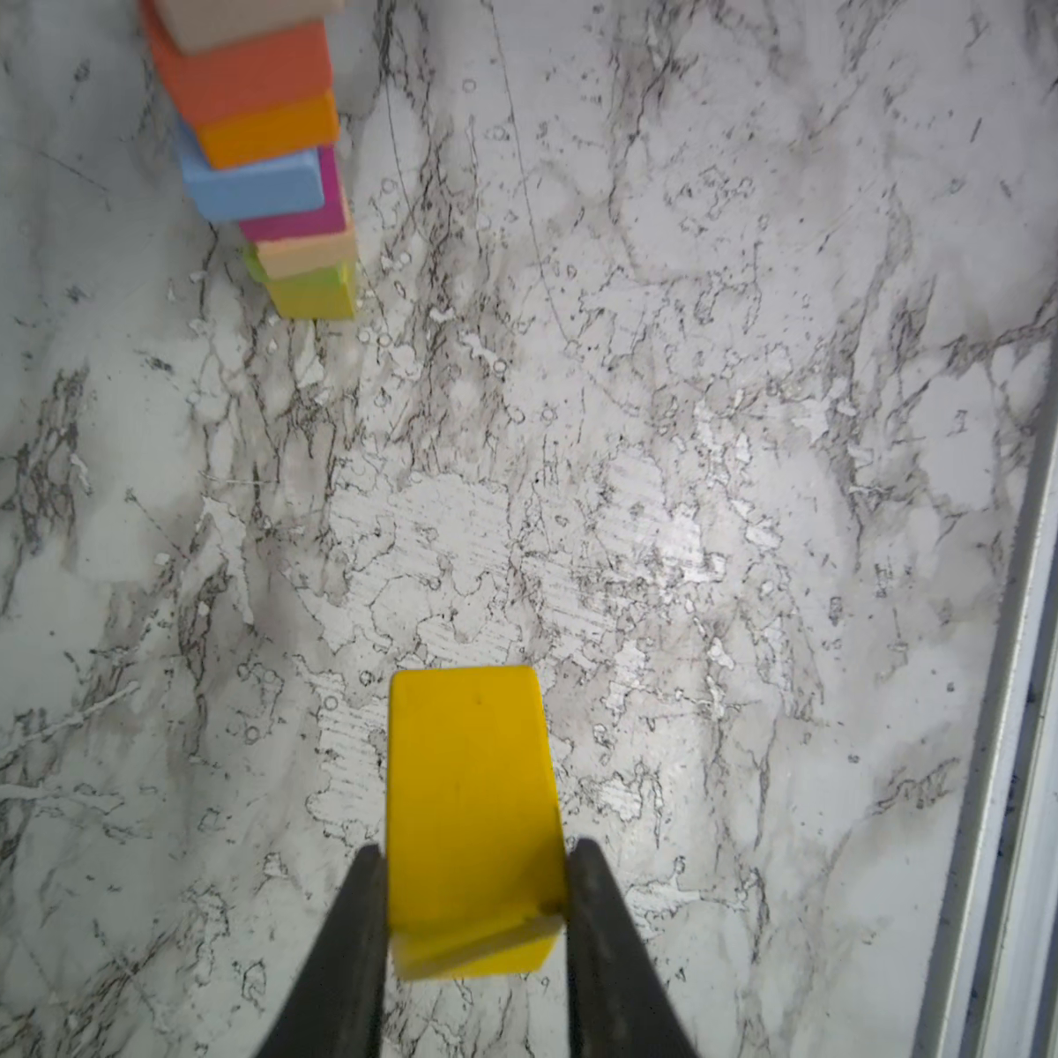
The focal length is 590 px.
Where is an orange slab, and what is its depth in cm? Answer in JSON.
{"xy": [280, 130], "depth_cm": 12.1}
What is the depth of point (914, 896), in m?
0.237
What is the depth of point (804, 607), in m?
0.242
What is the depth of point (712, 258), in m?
0.249
